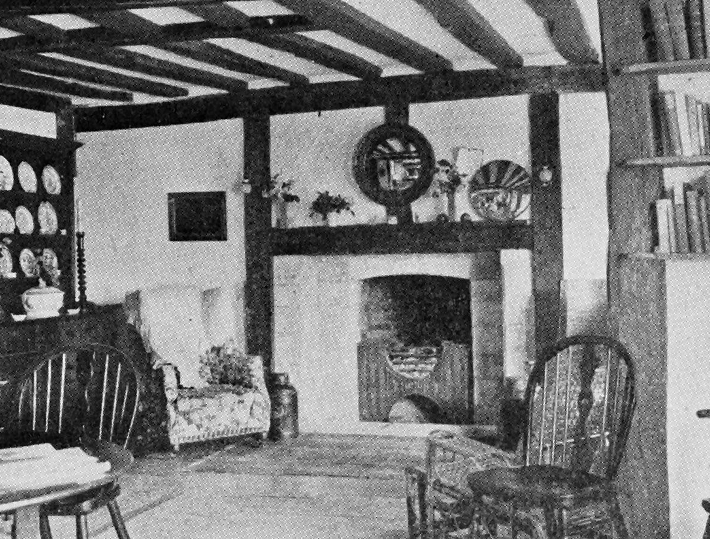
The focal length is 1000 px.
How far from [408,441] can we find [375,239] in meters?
1.50

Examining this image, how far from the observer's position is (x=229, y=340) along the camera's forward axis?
7.40m

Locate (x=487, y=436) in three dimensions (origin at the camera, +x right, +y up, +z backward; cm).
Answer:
(95, -119, -710)

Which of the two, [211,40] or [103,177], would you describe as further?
[103,177]

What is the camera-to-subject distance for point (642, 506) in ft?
11.3

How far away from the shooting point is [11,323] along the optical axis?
648cm

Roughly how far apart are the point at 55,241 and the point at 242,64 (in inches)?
82.7

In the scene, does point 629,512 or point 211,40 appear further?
point 211,40

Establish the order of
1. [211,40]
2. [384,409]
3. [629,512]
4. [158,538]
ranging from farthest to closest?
1. [384,409]
2. [211,40]
3. [158,538]
4. [629,512]

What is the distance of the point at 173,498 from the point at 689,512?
283 centimetres

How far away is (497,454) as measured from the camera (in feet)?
13.0

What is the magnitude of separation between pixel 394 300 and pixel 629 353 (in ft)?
14.2

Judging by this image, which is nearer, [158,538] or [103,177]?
[158,538]

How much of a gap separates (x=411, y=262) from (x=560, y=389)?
3.69 meters

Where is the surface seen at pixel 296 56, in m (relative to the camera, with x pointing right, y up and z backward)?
(-0.40, 1.43, -6.81)

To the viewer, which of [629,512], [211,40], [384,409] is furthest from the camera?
[384,409]

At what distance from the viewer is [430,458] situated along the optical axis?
4.00m

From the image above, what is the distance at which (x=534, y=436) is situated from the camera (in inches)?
154

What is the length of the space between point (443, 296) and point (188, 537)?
360 centimetres

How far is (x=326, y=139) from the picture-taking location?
769 cm

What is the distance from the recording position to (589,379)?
11.6ft

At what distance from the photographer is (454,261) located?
7.43 m

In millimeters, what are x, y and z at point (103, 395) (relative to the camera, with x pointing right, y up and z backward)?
(-891, -446, -3498)
